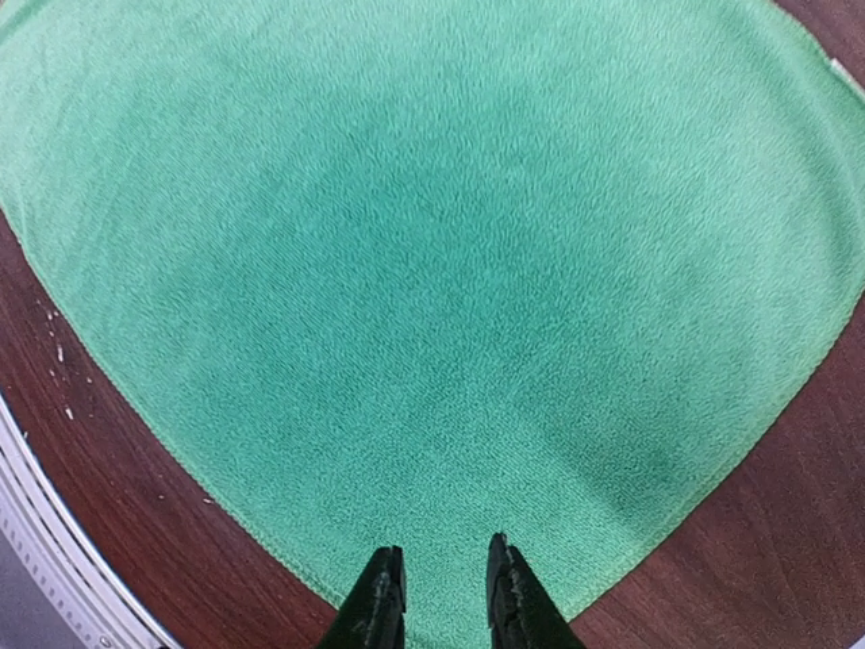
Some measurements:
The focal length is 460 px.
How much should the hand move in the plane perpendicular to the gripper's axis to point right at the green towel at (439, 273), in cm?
left by 0.2 centimetres; up by 4.1 centimetres
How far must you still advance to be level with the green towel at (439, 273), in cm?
8.1 centimetres
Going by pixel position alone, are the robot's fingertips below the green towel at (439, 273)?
yes
